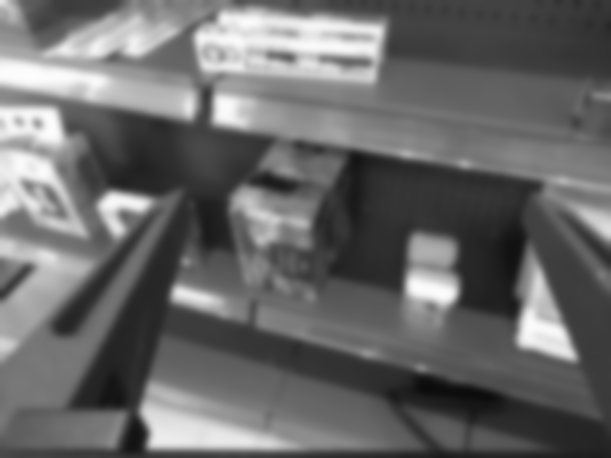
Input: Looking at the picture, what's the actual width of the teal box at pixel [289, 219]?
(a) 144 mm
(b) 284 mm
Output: a
